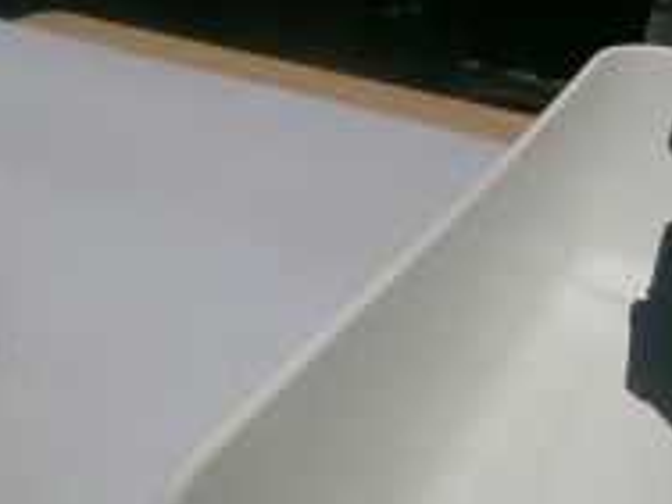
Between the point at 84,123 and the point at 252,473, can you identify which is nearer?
the point at 252,473

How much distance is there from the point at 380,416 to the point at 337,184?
230mm

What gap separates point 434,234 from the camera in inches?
7.32

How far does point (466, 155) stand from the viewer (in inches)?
17.34

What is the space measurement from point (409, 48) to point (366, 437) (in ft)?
6.214

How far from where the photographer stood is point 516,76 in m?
2.260

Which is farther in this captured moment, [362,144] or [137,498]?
[362,144]

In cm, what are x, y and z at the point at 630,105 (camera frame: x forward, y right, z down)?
(30.9, 11.1, -5.6)

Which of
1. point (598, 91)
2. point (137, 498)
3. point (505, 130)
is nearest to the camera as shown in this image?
point (137, 498)

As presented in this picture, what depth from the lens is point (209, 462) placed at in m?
0.120

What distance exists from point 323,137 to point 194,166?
8.0 centimetres

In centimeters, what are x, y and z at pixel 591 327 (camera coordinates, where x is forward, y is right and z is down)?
(31.0, 9.5, 2.8)

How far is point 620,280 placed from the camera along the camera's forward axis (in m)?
0.333

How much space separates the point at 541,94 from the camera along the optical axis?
2.216 metres

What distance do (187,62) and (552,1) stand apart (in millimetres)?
1733

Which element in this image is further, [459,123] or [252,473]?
[459,123]

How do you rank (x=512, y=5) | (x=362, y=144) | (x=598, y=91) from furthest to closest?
(x=512, y=5) > (x=362, y=144) > (x=598, y=91)

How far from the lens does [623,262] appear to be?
0.336m

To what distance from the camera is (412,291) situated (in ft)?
0.592

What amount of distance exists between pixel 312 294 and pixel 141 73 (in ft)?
0.936

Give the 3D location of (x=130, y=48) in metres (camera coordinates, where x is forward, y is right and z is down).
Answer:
(0.625, -0.171, -0.170)

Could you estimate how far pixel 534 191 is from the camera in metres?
0.252

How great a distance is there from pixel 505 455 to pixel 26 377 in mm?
164
